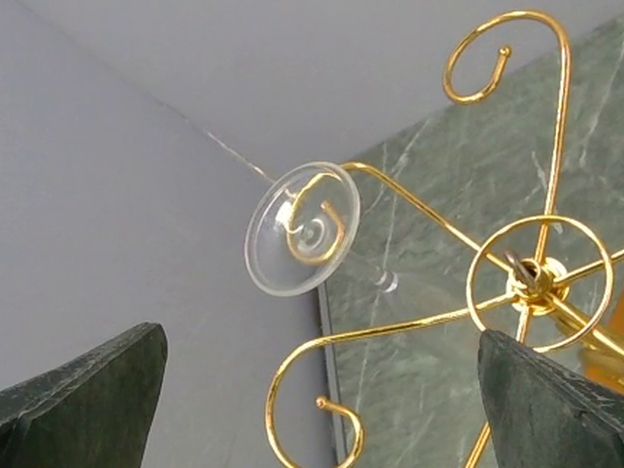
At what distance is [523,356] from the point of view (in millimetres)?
120

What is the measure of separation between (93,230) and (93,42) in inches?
8.32

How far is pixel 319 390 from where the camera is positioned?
0.667 metres

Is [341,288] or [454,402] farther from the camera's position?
[341,288]

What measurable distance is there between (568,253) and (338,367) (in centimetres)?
27.6

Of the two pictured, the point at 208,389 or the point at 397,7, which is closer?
the point at 208,389

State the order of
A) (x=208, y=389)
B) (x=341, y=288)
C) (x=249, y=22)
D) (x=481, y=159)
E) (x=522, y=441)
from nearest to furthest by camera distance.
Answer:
(x=522, y=441)
(x=208, y=389)
(x=249, y=22)
(x=481, y=159)
(x=341, y=288)

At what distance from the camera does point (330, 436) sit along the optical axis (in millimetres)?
644

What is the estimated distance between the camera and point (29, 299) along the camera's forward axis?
41.3 cm

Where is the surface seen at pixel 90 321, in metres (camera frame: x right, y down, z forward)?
(-0.176, 0.070, 0.448)

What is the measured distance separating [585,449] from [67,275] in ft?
1.425

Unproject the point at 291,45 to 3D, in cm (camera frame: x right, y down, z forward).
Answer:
(-2.2, -20.0, 61.4)

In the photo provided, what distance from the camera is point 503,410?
0.122m

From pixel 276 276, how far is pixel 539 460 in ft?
0.590

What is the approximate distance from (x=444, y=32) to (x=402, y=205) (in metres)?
0.198

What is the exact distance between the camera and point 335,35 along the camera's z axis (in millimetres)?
610

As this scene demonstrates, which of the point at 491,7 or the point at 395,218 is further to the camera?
the point at 395,218

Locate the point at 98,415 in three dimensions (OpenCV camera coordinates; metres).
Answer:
(-0.041, 0.035, 0.106)

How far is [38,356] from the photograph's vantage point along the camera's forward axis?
1.311ft

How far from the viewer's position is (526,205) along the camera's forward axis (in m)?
0.587

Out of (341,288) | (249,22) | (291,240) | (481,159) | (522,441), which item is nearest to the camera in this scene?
(522,441)

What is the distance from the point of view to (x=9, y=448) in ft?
0.259

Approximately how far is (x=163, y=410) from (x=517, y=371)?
408mm
